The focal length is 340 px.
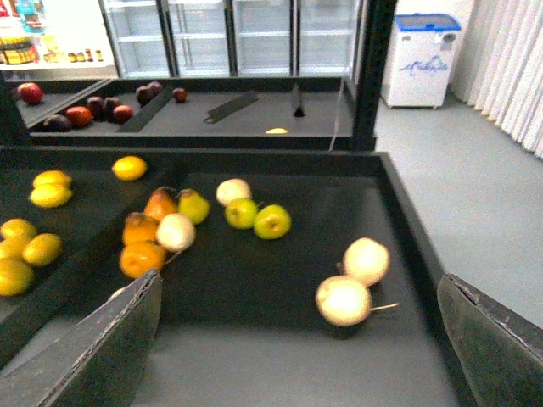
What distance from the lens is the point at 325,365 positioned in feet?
1.599

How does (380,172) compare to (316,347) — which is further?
(380,172)

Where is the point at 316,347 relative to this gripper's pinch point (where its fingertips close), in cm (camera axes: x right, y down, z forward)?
(5.9, 19.0, 41.3)

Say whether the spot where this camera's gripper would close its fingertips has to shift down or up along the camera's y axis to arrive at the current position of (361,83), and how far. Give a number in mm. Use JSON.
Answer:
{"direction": "up", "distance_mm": 338}

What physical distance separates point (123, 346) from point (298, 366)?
0.462 meters

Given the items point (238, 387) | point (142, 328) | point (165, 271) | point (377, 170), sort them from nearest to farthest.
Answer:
point (142, 328) → point (238, 387) → point (165, 271) → point (377, 170)

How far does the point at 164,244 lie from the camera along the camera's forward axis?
2.276 ft

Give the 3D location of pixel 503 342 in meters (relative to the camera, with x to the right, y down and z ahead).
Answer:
(0.052, 0.030, 0.074)

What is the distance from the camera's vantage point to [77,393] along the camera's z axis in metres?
0.064

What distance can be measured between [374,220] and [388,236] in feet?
0.216

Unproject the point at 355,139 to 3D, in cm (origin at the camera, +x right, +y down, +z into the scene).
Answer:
(23.1, -18.8, 92.9)

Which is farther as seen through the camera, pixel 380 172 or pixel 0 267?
pixel 380 172

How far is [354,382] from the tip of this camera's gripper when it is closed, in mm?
436

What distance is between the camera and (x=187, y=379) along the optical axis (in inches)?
18.99

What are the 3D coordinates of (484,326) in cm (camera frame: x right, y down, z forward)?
(5.1, 2.8, 8.0)

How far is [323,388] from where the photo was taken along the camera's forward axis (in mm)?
459

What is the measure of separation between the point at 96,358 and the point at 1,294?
691mm

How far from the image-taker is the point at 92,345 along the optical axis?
68 mm

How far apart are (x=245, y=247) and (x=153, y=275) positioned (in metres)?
0.647

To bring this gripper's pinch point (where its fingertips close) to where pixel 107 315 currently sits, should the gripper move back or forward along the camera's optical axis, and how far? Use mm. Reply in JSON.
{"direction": "back", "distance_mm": 24}

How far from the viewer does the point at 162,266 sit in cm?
67.3

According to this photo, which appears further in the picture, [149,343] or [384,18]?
[384,18]

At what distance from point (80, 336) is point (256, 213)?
69.4 cm

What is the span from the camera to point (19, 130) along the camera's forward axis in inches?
41.18

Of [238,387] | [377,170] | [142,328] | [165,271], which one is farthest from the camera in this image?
[377,170]

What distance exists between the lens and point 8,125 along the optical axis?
1.021 m
